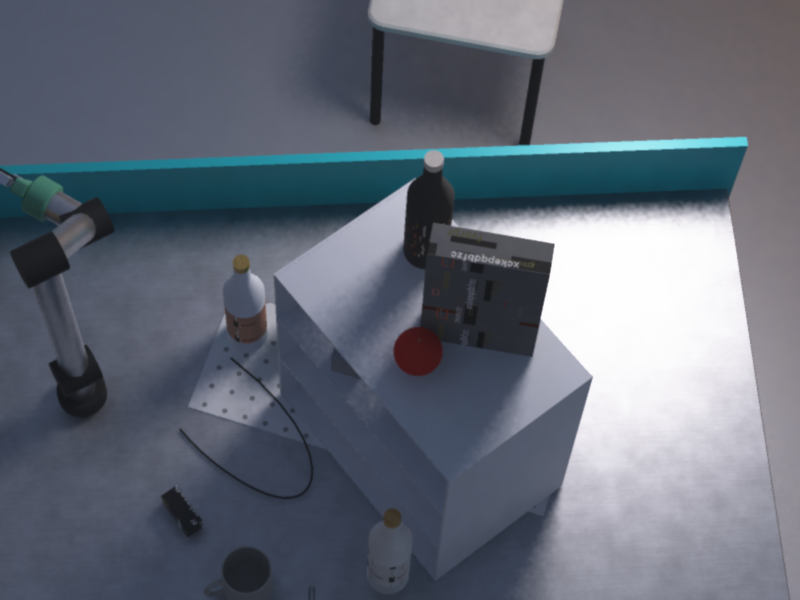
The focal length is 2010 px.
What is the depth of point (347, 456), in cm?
372.7
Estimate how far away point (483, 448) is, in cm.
321.3
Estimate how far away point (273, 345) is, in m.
3.827
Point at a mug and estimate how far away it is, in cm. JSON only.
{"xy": [244, 575], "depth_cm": 362.3}
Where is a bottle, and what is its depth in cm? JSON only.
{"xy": [389, 553], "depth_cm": 344.2}
